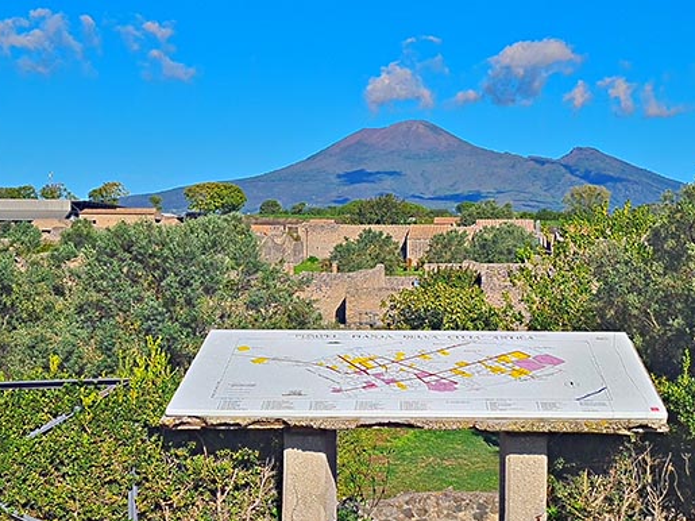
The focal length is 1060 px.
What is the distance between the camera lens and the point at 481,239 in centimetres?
4549

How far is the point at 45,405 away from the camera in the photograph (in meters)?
6.86

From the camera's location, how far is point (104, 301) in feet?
61.0

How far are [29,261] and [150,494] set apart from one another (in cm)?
1812

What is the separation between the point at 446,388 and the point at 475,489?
227 inches

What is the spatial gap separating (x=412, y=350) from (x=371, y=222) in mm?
64515

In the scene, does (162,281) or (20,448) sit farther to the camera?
(162,281)

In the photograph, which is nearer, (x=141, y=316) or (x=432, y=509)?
(x=432, y=509)

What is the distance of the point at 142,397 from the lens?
6.92m

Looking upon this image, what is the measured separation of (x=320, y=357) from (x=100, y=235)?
45.0 ft

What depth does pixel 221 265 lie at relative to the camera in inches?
766

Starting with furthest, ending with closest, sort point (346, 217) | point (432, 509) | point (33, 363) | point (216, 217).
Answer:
point (346, 217), point (216, 217), point (33, 363), point (432, 509)

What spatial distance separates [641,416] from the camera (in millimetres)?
6460

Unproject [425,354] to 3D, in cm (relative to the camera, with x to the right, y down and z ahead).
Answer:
(57, 68, 760)

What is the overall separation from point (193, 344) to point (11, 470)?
11.3 metres

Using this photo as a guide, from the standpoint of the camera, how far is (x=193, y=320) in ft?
61.1

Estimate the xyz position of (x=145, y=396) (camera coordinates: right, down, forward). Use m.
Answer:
(-1.31, 0.89, 6.93)

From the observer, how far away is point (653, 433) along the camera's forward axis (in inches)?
269

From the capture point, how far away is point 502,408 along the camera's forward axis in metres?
6.52

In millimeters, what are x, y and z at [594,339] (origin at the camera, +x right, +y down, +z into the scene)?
(1861, 595, 7861)

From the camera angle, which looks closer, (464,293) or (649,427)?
(649,427)

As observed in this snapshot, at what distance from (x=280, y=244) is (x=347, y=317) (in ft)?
57.0

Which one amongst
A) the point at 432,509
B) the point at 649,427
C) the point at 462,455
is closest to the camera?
the point at 649,427
